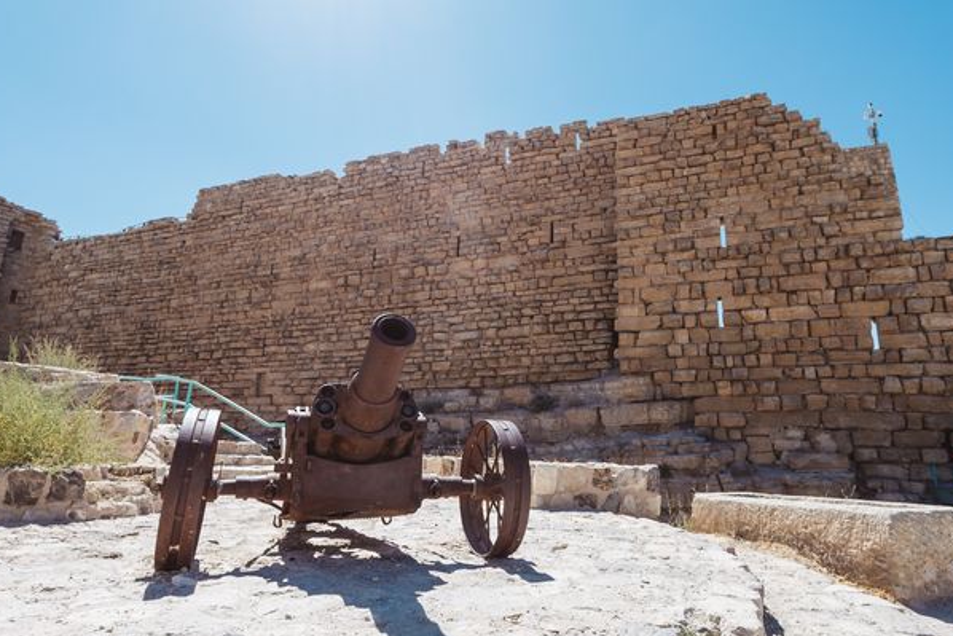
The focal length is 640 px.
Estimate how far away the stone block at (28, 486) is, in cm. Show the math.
Edges: (6, 488), (45, 488)
Actual size ≈ 25.4 cm
Apparent size = 45 - 6 = 39 px
Depth = focal length · actual size / apparent size = 640 · 25.4 / 39 = 416.8 cm
